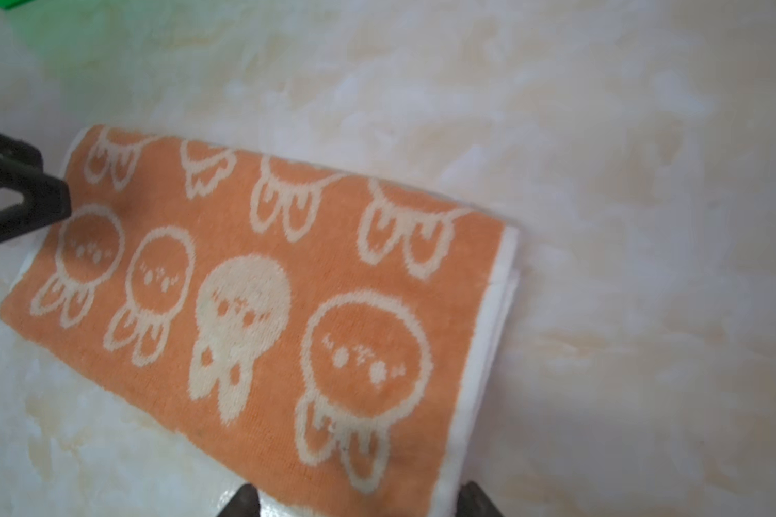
left/right + up/down from the tool axis to the orange towel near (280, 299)
[A] left by 3 centimetres and up by 2 centimetres
[B] right by 3 centimetres and up by 2 centimetres
[C] left by 3 centimetres and down by 2 centimetres
[D] right by 3 centimetres and down by 2 centimetres
A
How far forward until the jaws are level with the orange towel?
[A] 7 centimetres
[B] 4 centimetres
A
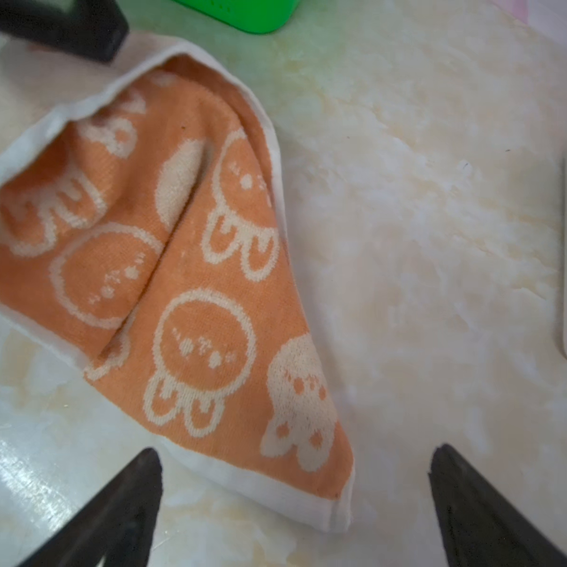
left/right + up/down from the tool axis to the towel near (118, 201)
[A] left by 8 centimetres and up by 5 centimetres
[B] right by 8 centimetres and down by 5 centimetres
[C] right by 8 centimetres and up by 5 centimetres
[D] left by 8 centimetres and down by 5 centimetres
A
How far forward until the jaws are level with the towel near (118, 201)?
[A] 5 centimetres
[B] 3 centimetres
[C] 14 centimetres
[D] 9 centimetres
D
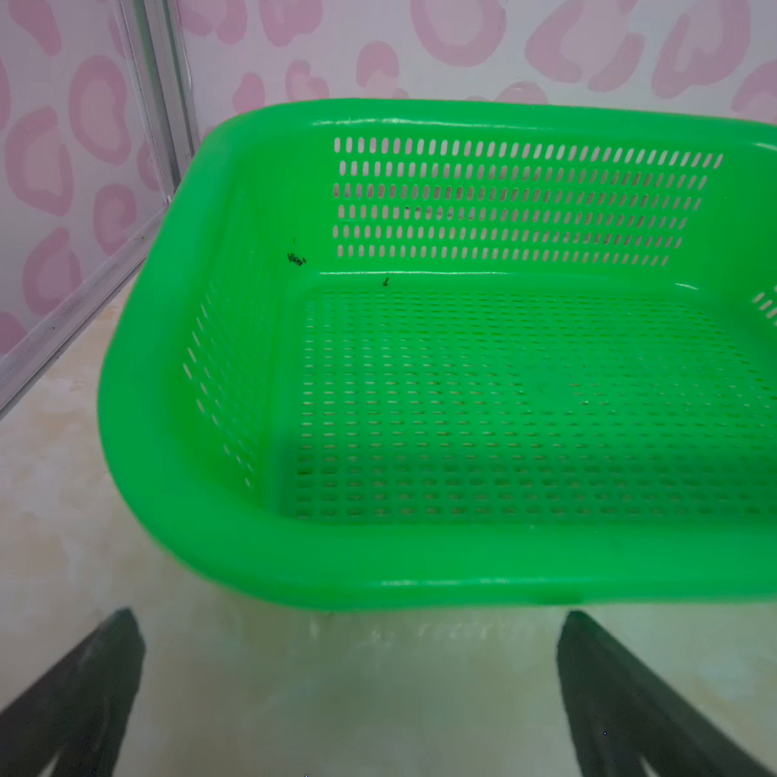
How far forward until the jaws are level with the green basket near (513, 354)?
[A] 18 centimetres
[B] 32 centimetres
A
